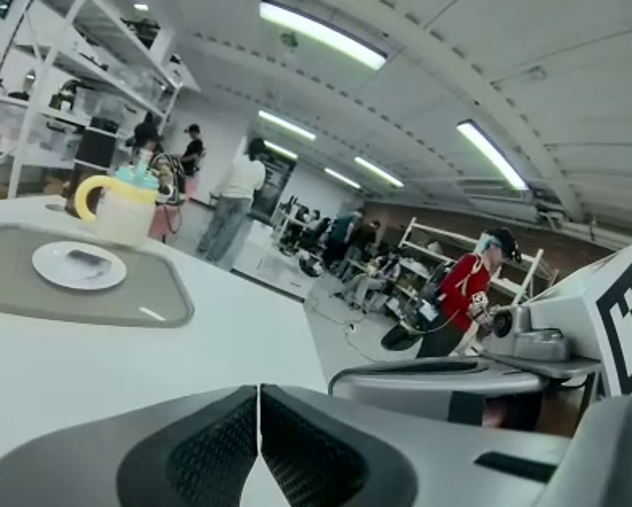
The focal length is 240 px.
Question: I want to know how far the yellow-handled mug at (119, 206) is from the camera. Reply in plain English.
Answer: Close to 0.37 m.

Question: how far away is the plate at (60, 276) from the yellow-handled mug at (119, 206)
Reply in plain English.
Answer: About 0.20 m, straight-line.

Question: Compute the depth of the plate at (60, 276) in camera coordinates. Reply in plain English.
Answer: Estimated at 0.22 m.

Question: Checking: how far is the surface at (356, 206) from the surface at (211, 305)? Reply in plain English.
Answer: approx 4.98 m

